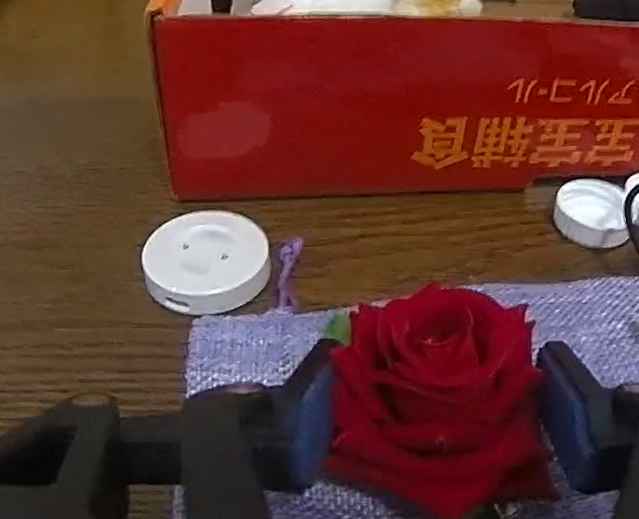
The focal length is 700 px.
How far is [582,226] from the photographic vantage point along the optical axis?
228 millimetres

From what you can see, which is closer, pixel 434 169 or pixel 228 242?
pixel 228 242

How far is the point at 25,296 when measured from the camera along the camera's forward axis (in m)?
0.218

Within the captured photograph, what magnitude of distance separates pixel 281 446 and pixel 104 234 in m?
0.160

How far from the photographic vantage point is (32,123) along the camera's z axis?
30.5 centimetres

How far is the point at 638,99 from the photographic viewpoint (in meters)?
0.229

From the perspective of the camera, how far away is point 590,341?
0.178 metres

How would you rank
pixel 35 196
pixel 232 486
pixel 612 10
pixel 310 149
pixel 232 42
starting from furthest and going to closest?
1. pixel 612 10
2. pixel 35 196
3. pixel 310 149
4. pixel 232 42
5. pixel 232 486

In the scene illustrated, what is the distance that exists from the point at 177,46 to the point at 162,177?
0.069 m

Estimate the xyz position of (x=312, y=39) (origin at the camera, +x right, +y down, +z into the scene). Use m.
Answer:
(-0.003, -0.068, 0.211)

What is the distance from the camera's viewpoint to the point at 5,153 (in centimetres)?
28.6

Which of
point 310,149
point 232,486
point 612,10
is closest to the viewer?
point 232,486

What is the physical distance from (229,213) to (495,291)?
0.099 metres

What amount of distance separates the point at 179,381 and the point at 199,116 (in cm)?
8.8

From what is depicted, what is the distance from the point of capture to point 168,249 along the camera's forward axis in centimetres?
22.1

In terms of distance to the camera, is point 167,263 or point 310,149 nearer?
point 167,263

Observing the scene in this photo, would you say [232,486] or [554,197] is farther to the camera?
[554,197]

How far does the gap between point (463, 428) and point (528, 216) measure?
135 mm

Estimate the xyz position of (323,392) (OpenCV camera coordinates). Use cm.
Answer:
(0.0, 2.5, 12.9)

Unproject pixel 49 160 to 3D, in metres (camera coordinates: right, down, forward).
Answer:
(-0.116, -0.039, 0.281)

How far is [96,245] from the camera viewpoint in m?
0.238

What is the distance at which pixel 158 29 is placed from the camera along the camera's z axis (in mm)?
209

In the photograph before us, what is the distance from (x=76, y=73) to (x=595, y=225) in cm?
26.5
